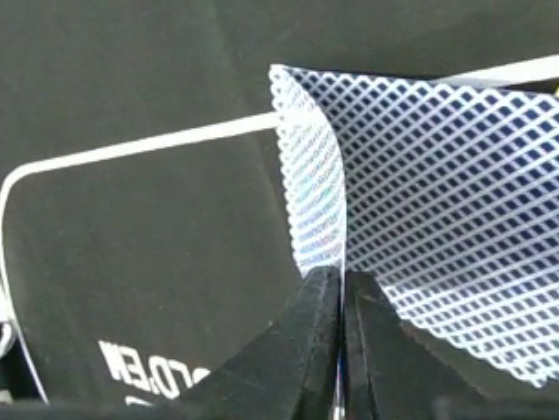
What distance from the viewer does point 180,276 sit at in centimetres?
28.3

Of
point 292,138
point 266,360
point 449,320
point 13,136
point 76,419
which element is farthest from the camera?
point 13,136

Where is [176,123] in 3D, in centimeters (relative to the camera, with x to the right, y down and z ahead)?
(-3.3, -2.8, 24.2)

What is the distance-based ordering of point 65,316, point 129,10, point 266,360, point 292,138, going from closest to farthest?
point 266,360, point 292,138, point 129,10, point 65,316

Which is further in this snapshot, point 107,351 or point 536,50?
point 107,351

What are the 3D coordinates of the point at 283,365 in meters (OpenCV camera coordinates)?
(0.001, 0.020, 0.093)

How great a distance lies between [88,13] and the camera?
0.857ft

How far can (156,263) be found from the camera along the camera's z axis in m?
0.295

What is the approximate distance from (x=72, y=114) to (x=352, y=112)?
0.169 metres

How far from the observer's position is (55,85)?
0.306 meters

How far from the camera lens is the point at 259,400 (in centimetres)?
8.1

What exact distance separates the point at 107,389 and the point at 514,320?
0.970 feet

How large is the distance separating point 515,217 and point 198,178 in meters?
0.127

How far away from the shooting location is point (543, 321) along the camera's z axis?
0.485 feet

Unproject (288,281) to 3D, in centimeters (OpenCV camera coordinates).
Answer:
(0.3, 2.2, 22.6)

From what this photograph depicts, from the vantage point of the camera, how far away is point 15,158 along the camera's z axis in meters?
0.378

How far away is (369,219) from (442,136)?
35mm

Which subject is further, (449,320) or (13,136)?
(13,136)

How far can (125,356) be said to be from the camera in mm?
363

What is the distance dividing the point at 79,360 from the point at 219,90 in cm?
25.4

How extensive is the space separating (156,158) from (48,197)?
120 millimetres

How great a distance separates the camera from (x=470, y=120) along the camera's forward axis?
0.143 metres

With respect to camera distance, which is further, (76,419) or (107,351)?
(107,351)
